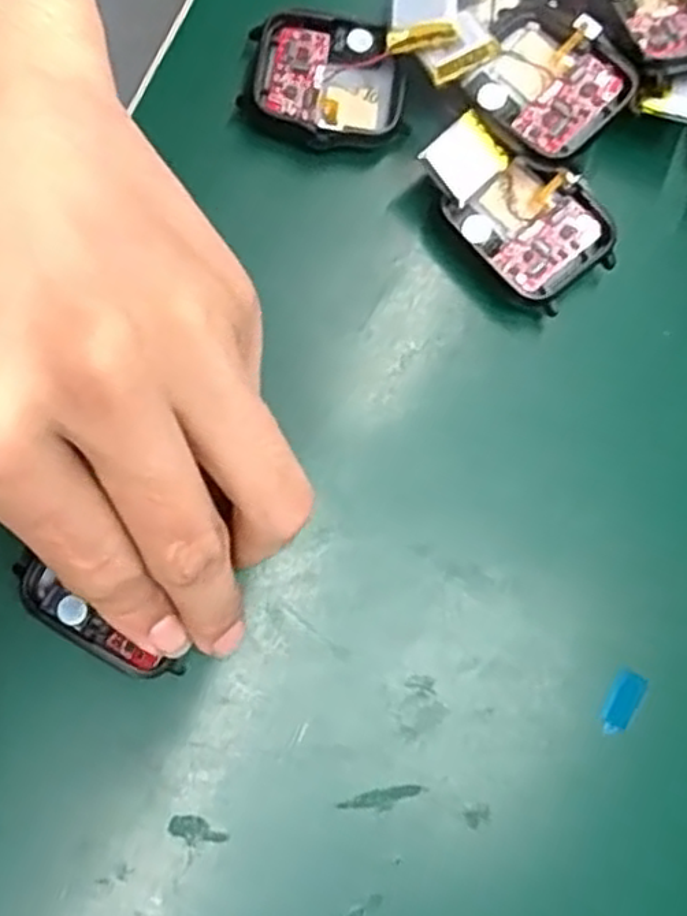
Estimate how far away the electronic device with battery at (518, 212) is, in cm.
23.5
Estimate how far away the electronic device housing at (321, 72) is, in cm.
24.4
